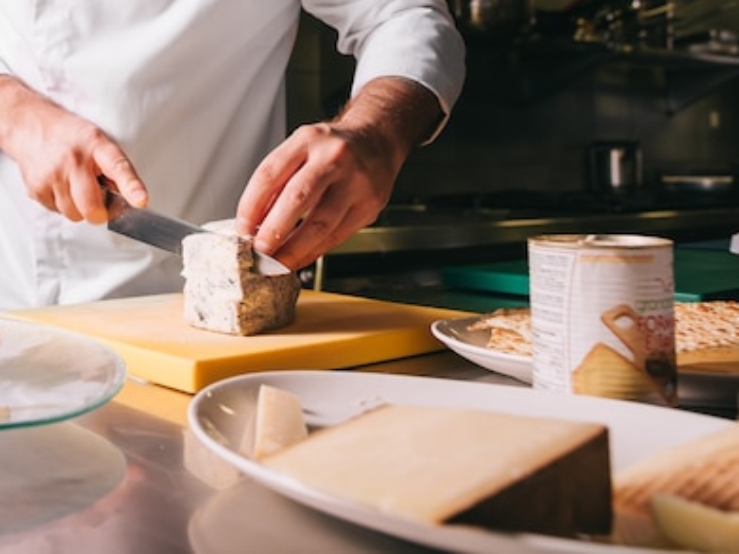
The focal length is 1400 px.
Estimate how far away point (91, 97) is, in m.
1.48
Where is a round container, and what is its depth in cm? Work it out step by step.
Location: (603, 316)
Edges: (573, 235), (634, 399)
Apparent size = √((634 - 573)² + (399 - 235)²) = 175 px
True size ≈ 10.8 cm
Distance = focal length · true size / apparent size = 1400 · 10.8 / 175 = 86.4 cm
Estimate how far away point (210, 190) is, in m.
1.54
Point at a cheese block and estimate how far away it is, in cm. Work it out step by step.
Location: (462, 469)
Edges: (265, 458), (609, 481)
Apparent size = √((609 - 265)² + (481 - 458)²) = 345 px
True size ≈ 16.8 cm
Distance = focal length · true size / apparent size = 1400 · 16.8 / 345 = 68.2 cm
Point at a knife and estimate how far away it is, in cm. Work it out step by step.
Location: (167, 231)
Edges: (106, 207), (288, 273)
Apparent size = √((288 - 106)² + (273 - 207)²) = 194 px
True size ≈ 17.5 cm
Distance = focal length · true size / apparent size = 1400 · 17.5 / 194 = 126.3 cm
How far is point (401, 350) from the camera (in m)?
1.15
